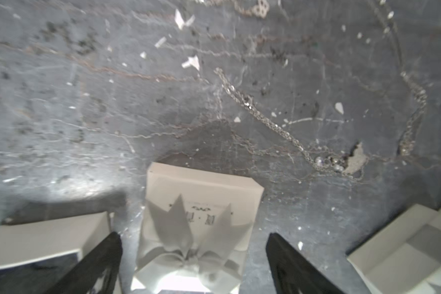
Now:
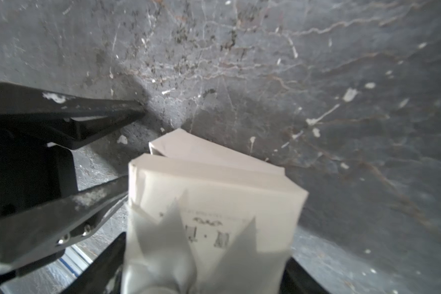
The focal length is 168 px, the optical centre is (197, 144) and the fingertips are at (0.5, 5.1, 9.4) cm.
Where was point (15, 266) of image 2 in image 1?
out of view
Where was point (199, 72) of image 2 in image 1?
[50, 160]
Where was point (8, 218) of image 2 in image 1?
out of view
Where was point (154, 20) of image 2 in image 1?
out of view
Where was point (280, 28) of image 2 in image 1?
[118, 132]
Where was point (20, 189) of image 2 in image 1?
out of view
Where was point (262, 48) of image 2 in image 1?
[107, 144]
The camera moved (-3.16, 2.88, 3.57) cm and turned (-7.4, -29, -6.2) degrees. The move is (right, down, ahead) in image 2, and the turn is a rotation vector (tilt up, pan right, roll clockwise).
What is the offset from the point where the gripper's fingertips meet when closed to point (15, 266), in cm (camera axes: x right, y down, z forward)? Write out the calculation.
Same point in image 1: out of view, so can't triangulate
Depth ≈ 7.7 cm
Right of the camera ≈ -8.4 cm
Down from the camera ≈ 5.3 cm
From the fingertips = (right, down, depth) - fingertips = (-8.4, 5.3, 7.7) - (0.5, 5.1, 9.4) = (-8.9, 0.2, -1.7) cm
Between the fingers? no
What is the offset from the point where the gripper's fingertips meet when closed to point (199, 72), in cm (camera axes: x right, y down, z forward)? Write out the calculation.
Same point in image 1: (50, 160)
Lens distortion: small, but non-square pixels can throw off triangulation
Depth ≈ 10.5 cm
Right of the camera ≈ 0.1 cm
Down from the camera ≈ -4.2 cm
From the fingertips = (right, down, depth) - fingertips = (0.1, -4.2, 10.5) - (0.5, 5.1, 9.4) = (-0.4, -9.3, 1.1) cm
Between the fingers? no
